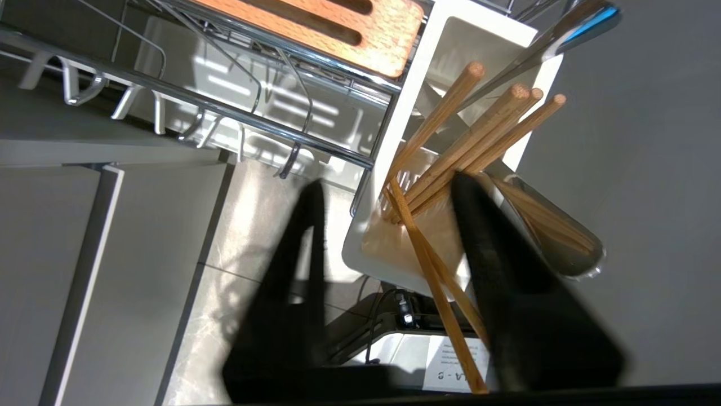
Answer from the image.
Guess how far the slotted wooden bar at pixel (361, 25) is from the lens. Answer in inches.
It's roughly 7.7 in from the lens.
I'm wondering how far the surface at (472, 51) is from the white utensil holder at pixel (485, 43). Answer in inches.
Straight line: 0.4 in.
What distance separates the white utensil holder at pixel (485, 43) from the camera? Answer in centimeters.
Its depth is about 20.7 cm.
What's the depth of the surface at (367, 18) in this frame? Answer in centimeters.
Close to 19.5 cm.
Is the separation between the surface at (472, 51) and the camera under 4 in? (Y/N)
N
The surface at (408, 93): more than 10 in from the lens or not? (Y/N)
N
